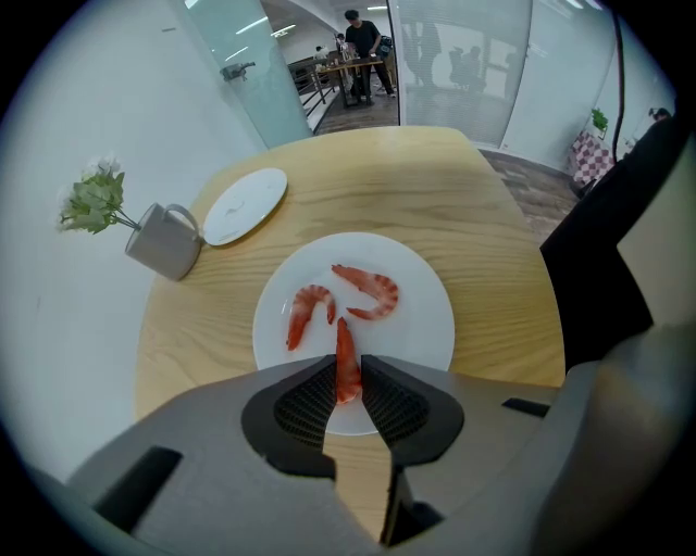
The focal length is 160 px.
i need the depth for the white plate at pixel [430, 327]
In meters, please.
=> It's roughly 0.11m from the lens.
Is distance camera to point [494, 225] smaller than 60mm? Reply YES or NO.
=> NO.
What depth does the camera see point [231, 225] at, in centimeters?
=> Approximately 19cm.
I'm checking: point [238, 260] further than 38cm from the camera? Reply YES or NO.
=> NO.
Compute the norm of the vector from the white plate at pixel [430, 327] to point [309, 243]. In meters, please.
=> Roughly 0.12m in a straight line.
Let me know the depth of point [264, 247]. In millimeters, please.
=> Its depth is about 168mm.
